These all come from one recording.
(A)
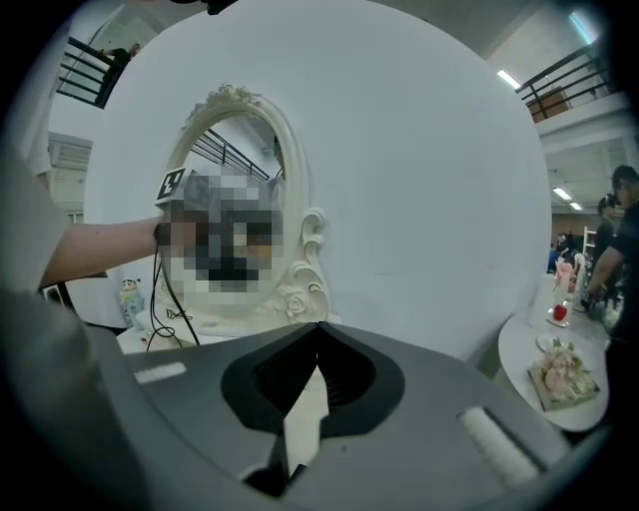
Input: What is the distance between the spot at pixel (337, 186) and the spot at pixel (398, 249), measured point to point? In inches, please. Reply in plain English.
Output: Straight-line distance, the spot at pixel (337, 186) to the spot at pixel (398, 249): 8.6 inches.
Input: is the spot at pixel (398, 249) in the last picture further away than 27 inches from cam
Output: No.
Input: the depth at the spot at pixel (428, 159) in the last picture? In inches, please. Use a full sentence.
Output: The spot at pixel (428, 159) in the last picture is at a depth of 12.5 inches.
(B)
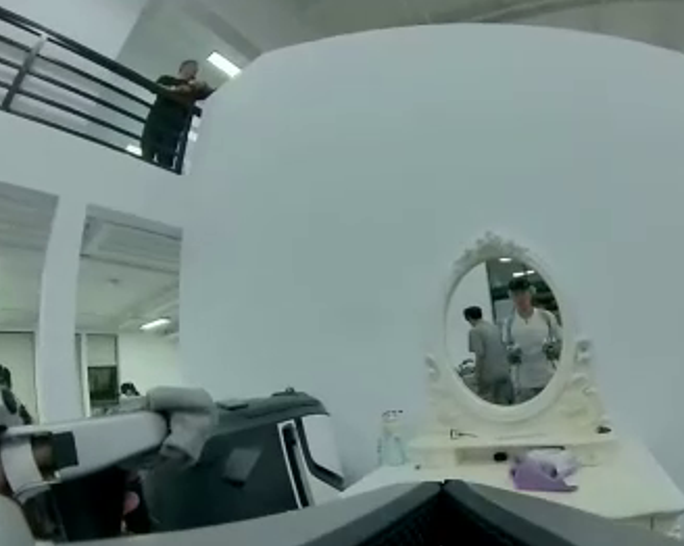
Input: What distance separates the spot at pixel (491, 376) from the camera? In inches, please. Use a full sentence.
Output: In this image, the depth of the spot at pixel (491, 376) is roughly 40.7 inches.
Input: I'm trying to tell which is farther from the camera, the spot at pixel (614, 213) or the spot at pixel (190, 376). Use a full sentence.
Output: Measured from the camera, the farther of the spot at pixel (614, 213) and the spot at pixel (190, 376) is the spot at pixel (190, 376).
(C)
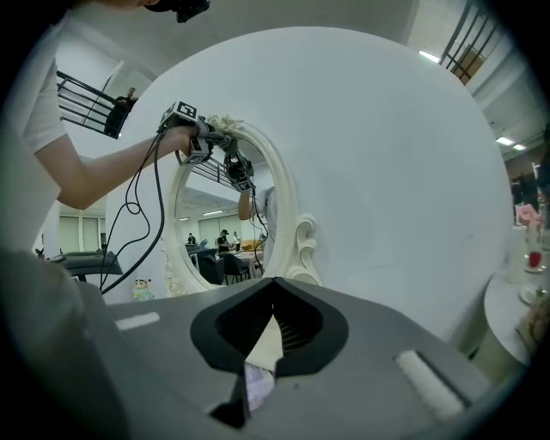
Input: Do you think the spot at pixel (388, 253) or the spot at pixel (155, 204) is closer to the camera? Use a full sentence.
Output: Of the spot at pixel (388, 253) and the spot at pixel (155, 204), nearest the camera position is the spot at pixel (388, 253).
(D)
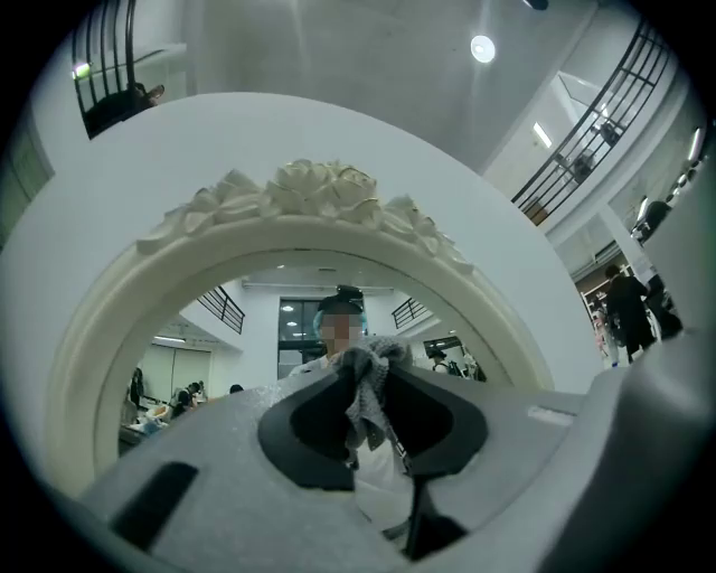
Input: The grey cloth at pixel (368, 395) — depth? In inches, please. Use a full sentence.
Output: Along the camera's viewing axis, the grey cloth at pixel (368, 395) is 3.8 inches out.
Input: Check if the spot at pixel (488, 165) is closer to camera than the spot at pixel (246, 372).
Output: Yes.
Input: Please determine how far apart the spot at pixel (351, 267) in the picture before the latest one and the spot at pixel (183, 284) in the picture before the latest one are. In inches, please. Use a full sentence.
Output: Taking depth into account, the spot at pixel (351, 267) in the picture before the latest one and the spot at pixel (183, 284) in the picture before the latest one are 22.7 inches apart.
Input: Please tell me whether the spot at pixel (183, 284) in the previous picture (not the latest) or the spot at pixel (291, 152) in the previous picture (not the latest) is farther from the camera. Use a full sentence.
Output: Of the spot at pixel (183, 284) in the previous picture (not the latest) and the spot at pixel (291, 152) in the previous picture (not the latest), the one with the larger depth is the spot at pixel (183, 284) in the previous picture (not the latest).
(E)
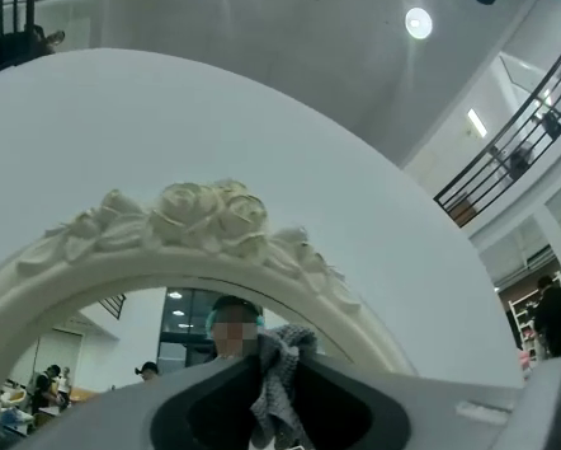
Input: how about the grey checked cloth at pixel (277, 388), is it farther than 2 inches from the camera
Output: Yes.
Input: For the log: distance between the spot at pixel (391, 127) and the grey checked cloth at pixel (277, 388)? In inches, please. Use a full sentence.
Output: Measured in 3D, the distance from the spot at pixel (391, 127) to the grey checked cloth at pixel (277, 388) is 191.3 inches.
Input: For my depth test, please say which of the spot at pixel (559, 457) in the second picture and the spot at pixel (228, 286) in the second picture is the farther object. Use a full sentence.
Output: When the spot at pixel (559, 457) in the second picture and the spot at pixel (228, 286) in the second picture are compared by camera distance, the farther is the spot at pixel (228, 286) in the second picture.
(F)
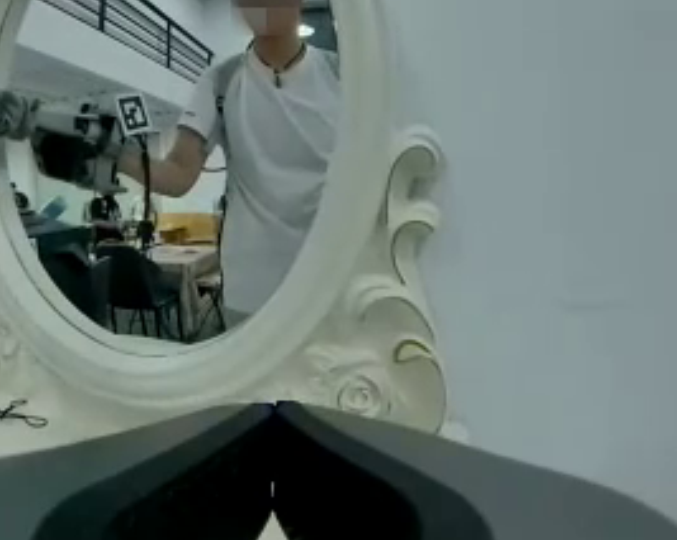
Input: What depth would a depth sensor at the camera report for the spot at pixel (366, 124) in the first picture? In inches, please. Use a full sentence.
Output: The estimated depth of the spot at pixel (366, 124) in the first picture from the camera is 12.2 inches.
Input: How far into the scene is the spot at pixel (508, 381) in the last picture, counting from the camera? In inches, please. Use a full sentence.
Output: As far as I can tell, the spot at pixel (508, 381) in the last picture is 14.7 inches from the camera.
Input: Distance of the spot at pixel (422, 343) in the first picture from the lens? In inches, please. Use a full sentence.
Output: The camera depth at the spot at pixel (422, 343) in the first picture is 16.3 inches.
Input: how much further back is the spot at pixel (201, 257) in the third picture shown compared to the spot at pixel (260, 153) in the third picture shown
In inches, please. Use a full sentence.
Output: Along the viewing axis, the spot at pixel (201, 257) in the third picture shown lies beyond the spot at pixel (260, 153) in the third picture shown by 27.0 inches.
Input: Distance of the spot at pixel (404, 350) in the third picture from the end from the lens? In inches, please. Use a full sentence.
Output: As far as I can tell, the spot at pixel (404, 350) in the third picture from the end is 4.1 inches from the camera.
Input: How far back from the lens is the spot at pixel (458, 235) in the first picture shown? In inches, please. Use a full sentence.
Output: The spot at pixel (458, 235) in the first picture shown appears at a camera distance of 13.7 inches.
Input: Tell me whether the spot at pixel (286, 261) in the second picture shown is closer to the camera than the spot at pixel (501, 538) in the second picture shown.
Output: No.
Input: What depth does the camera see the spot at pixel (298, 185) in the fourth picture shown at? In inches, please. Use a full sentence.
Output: The range from the camera to the spot at pixel (298, 185) in the fourth picture shown is 4.9 inches.
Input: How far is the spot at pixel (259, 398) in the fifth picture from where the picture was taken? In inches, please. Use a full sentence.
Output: The range from the camera to the spot at pixel (259, 398) in the fifth picture is 3.1 inches.
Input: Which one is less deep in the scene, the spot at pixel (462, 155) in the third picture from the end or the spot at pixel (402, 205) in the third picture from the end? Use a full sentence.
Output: Out of the spot at pixel (462, 155) in the third picture from the end and the spot at pixel (402, 205) in the third picture from the end, closest to the camera is the spot at pixel (402, 205) in the third picture from the end.
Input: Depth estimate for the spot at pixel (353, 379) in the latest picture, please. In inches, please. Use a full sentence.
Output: Looking through the camera, the spot at pixel (353, 379) in the latest picture is about 13.8 inches away.
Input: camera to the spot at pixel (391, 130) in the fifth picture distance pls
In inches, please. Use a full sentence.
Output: The estimated depth of the spot at pixel (391, 130) in the fifth picture from the camera is 147.1 inches.
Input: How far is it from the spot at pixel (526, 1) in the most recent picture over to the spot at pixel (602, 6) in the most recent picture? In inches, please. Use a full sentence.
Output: Between the spot at pixel (526, 1) in the most recent picture and the spot at pixel (602, 6) in the most recent picture, the distance is 3.2 inches.
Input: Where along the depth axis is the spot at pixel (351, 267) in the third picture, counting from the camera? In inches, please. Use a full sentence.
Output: Along the camera's viewing axis, the spot at pixel (351, 267) in the third picture is 11.6 inches out.
